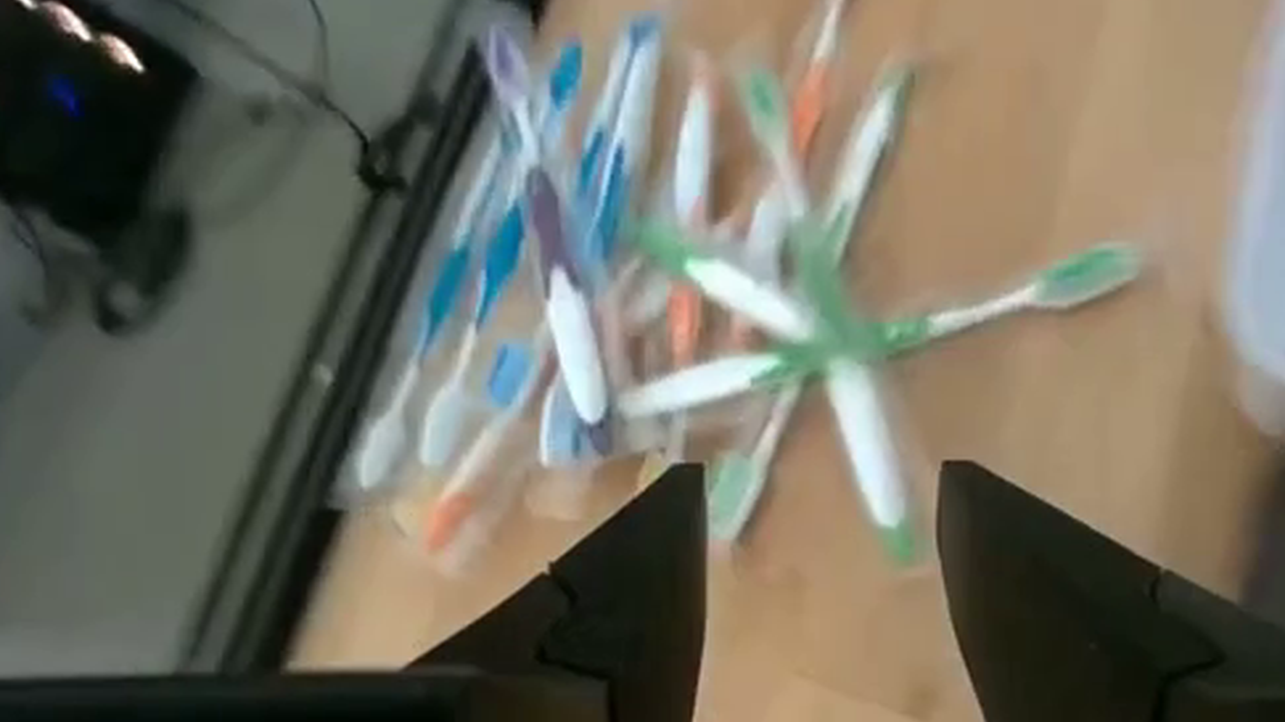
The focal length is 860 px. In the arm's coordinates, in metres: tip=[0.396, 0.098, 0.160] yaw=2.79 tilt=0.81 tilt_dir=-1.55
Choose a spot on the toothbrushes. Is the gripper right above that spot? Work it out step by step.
Toothbrushes: at (678, 308)
Spot straight below the gripper: (976, 604)
Gap right in the image ≈ -0.092 m
Gap up in the image ≈ 0.107 m
Image right, in the arm's axes = (cos(yaw), sin(yaw)) = (cos(2.79), sin(2.79)) = (-0.939, 0.344)
Image up, in the arm's axes = (-sin(yaw), cos(yaw)) = (-0.344, -0.939)
Move = gap right × image right + gap up × image up = -0.092 × (-0.939, 0.344) + 0.107 × (-0.344, -0.939) = (0.050, -0.132) m
New position = tip + move = (0.396, 0.098) + (0.050, -0.132) = (0.446, -0.034) m
Distance to move = √(0.050² + (-0.132)²) = 0.141 m
Lined up (within 0.02 m)? 0.141 ≥ 0.02, so no
